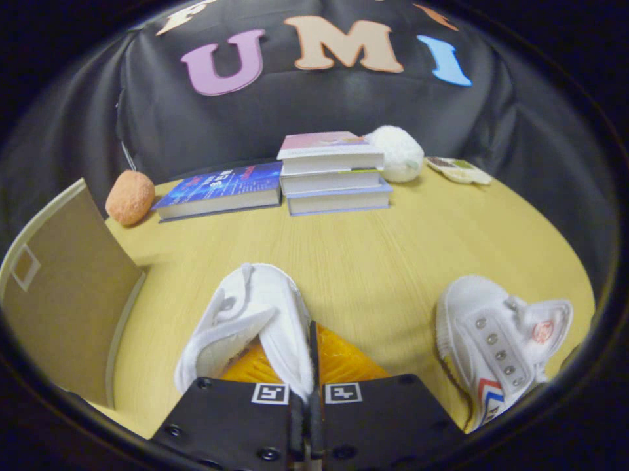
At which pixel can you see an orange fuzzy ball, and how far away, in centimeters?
(131, 197), 35.3 centimeters

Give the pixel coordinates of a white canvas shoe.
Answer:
(249, 314)

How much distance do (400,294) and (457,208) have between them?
0.263 m

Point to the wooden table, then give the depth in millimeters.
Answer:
[380,255], 255 millimeters

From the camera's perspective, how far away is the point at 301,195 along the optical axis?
0.338 m

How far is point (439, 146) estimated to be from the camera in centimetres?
62.5

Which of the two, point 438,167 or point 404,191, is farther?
point 438,167

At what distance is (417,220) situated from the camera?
31.5 cm

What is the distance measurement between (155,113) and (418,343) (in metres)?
1.019

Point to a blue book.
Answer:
(223,189)

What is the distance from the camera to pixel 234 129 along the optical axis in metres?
0.619

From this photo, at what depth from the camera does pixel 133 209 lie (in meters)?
0.355

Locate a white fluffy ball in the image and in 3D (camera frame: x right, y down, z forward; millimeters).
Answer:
(399, 151), at (163, -186, 361)

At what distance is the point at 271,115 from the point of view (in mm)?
596

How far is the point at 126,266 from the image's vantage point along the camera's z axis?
20.9 cm

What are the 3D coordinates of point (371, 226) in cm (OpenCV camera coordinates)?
(8.4, -1.7, 31.1)

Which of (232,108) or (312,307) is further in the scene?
(232,108)

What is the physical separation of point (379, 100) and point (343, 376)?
2.570ft

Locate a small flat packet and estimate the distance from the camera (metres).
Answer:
[458,170], 0.451 metres

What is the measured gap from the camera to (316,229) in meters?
0.315

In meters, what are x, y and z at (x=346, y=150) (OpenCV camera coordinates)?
(0.054, -0.159, 0.323)

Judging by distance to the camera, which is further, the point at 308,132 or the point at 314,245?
the point at 308,132

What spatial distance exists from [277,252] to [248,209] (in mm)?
151
